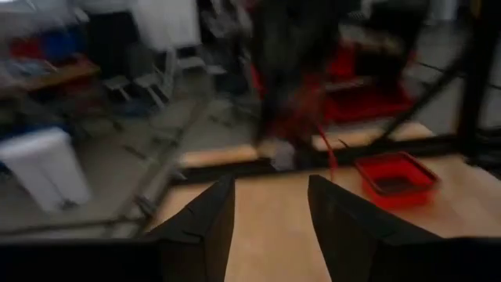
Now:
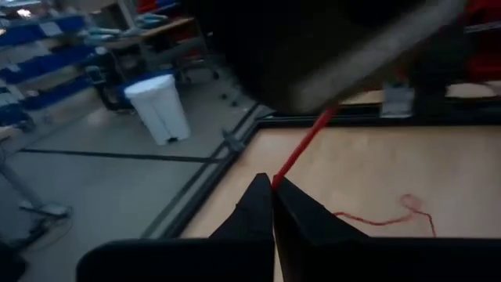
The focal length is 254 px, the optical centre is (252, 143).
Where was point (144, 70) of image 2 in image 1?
[24, 126]
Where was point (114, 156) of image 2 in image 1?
out of view
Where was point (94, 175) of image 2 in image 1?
out of view
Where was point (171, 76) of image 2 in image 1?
[62, 131]
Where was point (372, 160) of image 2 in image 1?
[268, 204]
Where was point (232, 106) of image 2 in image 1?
[138, 157]
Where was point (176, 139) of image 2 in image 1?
[74, 204]
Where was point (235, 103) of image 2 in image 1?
[142, 155]
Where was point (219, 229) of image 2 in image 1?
on the gripper
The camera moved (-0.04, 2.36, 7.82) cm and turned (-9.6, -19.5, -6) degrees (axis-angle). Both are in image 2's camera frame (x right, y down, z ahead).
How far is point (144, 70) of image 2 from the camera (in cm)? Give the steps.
In image 1: (24, 126)
Lens distortion: small
Without the rotation = (24, 126) rotated by (9.6, 19.5, 6) degrees = (148, 74)
Shift in x = 148 - 144 = 4 px, too small to triangulate
Depth by eye: about 348.0 cm
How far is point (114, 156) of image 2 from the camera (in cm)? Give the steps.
In image 1: out of view, so can't triangulate
Depth by eye: about 264.0 cm
